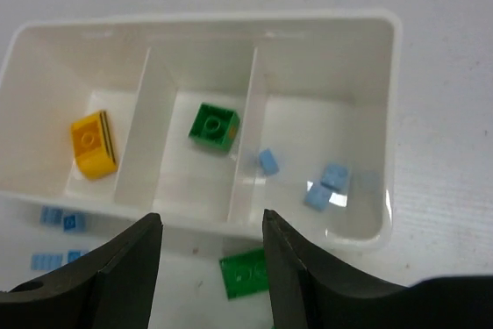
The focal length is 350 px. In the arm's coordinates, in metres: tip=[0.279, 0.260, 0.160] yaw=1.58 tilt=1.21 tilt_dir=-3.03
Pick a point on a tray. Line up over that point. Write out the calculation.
Tray: at (204, 25)
Going straight down, the gripper lands at: (234, 234)
Error right in the picture ≈ -0.018 m
Error up in the picture ≈ 0.143 m
Picture right, in the arm's axes = (cos(yaw), sin(yaw)) = (cos(1.58), sin(1.58)) = (-0.009, 1.000)
Picture up, in the arm's axes = (-sin(yaw), cos(yaw)) = (-1.000, -0.009)
Move = error right × picture right + error up × picture up = -0.018 × (-0.009, 1.000) + 0.143 × (-1.000, -0.009) = (-0.143, -0.019) m
New position = tip + move = (0.279, 0.260) + (-0.143, -0.019) = (0.136, 0.241) m
Distance to move = √((-0.143)² + (-0.019)²) = 0.144 m
Lined up before the move (within 0.02 m)? 0.144 ≥ 0.02, so no
